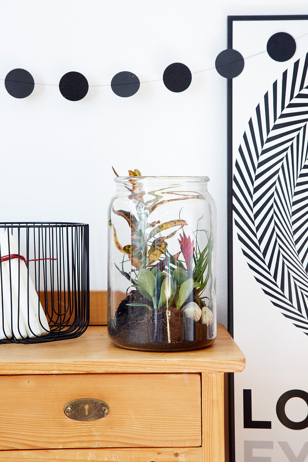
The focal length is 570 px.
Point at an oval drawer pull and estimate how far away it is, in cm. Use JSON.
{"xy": [86, 409], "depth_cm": 94.0}
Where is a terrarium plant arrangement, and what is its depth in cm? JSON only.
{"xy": [162, 263], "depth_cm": 98.0}
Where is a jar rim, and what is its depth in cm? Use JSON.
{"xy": [162, 178], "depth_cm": 99.1}
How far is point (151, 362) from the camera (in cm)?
92.9
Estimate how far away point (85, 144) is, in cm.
126.5
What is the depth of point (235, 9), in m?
1.236
